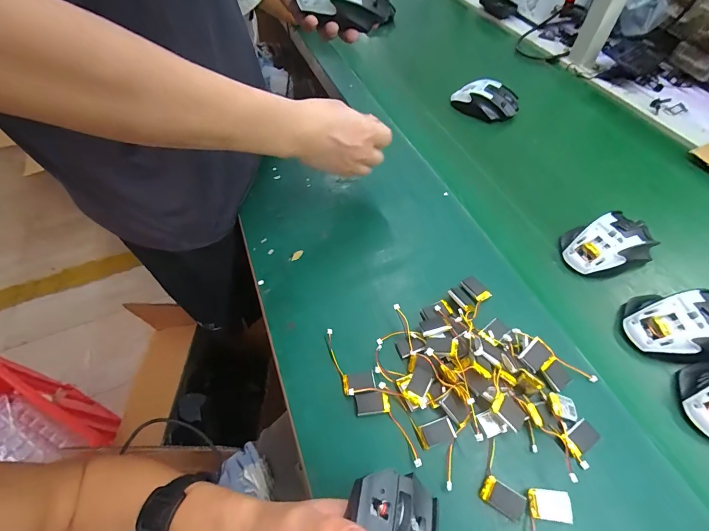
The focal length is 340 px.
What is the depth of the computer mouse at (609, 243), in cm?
41.5
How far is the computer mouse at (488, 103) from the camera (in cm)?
61.1
